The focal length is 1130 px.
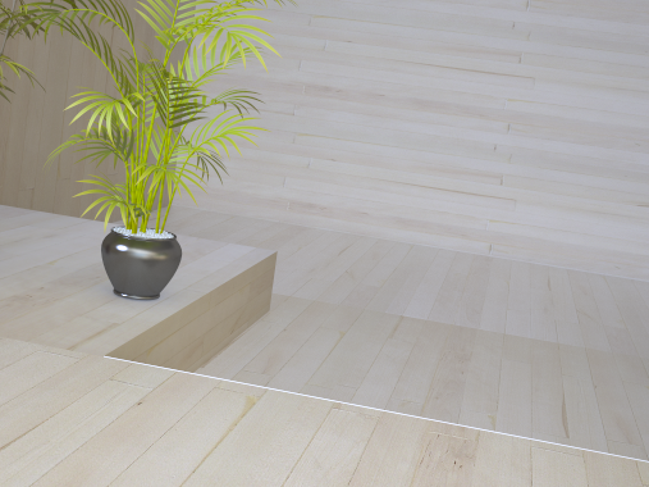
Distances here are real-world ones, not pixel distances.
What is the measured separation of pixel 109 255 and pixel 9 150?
1938 millimetres

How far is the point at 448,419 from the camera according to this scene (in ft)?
12.2

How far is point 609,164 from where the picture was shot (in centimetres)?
735

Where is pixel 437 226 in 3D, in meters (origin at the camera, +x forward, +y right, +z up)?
(7.59, 0.75, 0.12)

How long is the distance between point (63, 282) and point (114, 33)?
9.61ft

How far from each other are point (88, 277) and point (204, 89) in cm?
411

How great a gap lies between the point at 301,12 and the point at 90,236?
3.42 m

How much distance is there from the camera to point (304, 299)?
17.4 ft

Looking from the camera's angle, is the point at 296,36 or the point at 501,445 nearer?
the point at 501,445

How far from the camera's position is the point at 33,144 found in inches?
215

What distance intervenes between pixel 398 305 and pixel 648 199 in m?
2.60

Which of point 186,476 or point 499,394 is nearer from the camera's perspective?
point 186,476

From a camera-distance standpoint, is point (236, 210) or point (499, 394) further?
point (236, 210)

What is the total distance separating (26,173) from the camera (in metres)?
5.44

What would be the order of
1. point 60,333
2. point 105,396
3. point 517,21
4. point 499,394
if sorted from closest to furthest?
1. point 105,396
2. point 60,333
3. point 499,394
4. point 517,21

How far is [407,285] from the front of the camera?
6.05 m

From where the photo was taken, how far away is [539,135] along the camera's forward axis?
7.40 metres

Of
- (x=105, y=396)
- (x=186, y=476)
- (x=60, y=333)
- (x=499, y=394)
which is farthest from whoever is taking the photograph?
(x=499, y=394)

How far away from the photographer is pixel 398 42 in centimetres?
748

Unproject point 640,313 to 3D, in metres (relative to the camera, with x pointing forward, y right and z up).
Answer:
(6.20, 1.69, -0.37)

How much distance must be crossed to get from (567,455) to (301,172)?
5207 millimetres

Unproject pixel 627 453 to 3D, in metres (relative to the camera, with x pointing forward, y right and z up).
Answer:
(3.64, 0.95, -0.65)

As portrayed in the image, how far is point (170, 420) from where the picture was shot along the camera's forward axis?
97.1 inches
